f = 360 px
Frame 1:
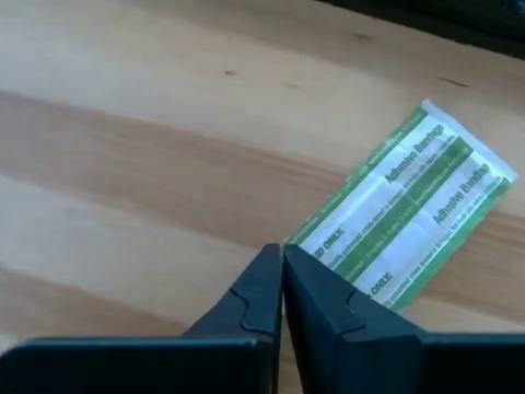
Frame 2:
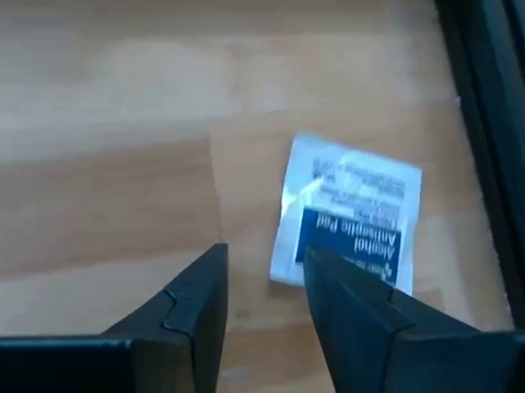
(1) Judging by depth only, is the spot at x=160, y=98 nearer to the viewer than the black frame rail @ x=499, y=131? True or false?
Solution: true
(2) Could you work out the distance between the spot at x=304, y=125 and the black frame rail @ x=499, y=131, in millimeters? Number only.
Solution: 75
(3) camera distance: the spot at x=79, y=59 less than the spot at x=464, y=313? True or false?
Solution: true
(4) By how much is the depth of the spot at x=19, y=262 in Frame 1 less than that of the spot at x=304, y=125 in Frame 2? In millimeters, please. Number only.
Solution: 30
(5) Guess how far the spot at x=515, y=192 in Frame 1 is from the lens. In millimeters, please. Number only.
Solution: 121
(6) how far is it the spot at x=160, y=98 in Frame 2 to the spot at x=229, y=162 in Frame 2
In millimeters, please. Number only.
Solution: 32
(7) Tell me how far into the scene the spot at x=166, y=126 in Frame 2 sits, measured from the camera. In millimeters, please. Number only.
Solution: 117
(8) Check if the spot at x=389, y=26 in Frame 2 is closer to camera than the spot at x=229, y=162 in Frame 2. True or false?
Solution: false
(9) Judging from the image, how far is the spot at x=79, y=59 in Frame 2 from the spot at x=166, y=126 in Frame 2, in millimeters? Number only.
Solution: 36
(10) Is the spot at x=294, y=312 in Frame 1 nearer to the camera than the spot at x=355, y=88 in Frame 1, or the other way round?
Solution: spot at x=294, y=312 in Frame 1
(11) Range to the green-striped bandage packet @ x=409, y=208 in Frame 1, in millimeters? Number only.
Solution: 116
